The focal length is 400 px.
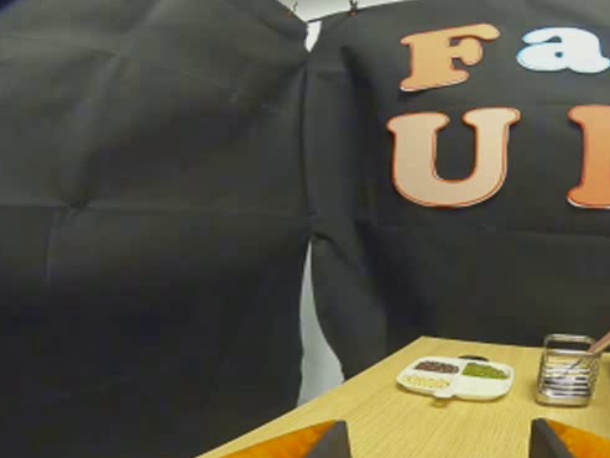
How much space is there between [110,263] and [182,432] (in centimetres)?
45.1

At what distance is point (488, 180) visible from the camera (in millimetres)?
842

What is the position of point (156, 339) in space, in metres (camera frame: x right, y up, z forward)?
(-0.330, -0.245, 0.776)

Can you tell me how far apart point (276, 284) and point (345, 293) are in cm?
19.6

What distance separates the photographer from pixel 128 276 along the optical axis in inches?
28.82

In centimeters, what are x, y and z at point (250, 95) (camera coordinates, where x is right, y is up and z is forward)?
(-17.1, 40.8, 103.5)

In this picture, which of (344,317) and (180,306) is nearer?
(180,306)

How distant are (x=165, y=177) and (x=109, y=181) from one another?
0.138 meters

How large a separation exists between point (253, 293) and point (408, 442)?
0.664 m

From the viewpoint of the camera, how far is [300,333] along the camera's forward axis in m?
1.128

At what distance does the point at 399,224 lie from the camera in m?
0.982

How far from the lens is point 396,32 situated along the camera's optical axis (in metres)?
1.067

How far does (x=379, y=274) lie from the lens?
1052 mm

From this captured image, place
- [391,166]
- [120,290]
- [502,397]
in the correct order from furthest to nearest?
[391,166] → [120,290] → [502,397]

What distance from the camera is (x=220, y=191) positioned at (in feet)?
3.089

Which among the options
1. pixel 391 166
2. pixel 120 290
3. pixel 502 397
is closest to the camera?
pixel 502 397

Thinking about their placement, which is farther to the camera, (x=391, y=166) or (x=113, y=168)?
(x=391, y=166)

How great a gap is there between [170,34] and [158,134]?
0.968ft

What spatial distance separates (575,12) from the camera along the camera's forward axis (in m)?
0.742

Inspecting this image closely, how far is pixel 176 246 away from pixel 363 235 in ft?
1.687

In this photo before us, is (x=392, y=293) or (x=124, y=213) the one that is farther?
(x=392, y=293)

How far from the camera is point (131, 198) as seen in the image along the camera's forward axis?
2.474ft

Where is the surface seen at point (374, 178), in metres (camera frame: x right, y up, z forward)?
(0.181, 0.154, 1.047)
